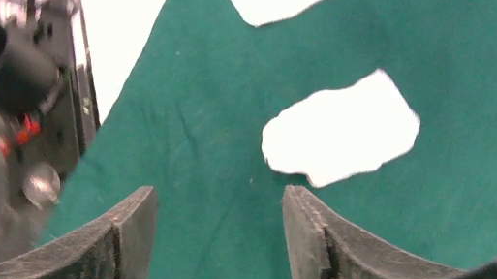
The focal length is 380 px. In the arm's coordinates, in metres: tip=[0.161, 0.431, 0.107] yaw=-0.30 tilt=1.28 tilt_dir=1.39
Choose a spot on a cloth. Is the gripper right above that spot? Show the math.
Cloth: pixel (460, 202)
Spot straight below the gripper: (274, 227)
Error right in the picture ~ 0.100 m
Error up in the picture ~ 0.007 m
Picture right, in the arm's axes = (cos(yaw), sin(yaw)) = (cos(-0.30), sin(-0.30)) = (0.955, -0.296)
Picture up, in the arm's axes = (-sin(yaw), cos(yaw)) = (0.296, 0.955)
Move = error right * picture right + error up * picture up = 0.100 * (0.955, -0.296) + 0.007 * (0.296, 0.955) = (0.098, -0.023) m
Target = tip + move = (0.161, 0.431) + (0.098, -0.023) = (0.259, 0.408) m
Distance to move = sqrt(0.098**2 + (-0.023)**2) = 0.101 m
Lined up (within 0.02 m)? 0.101 >= 0.02, so no
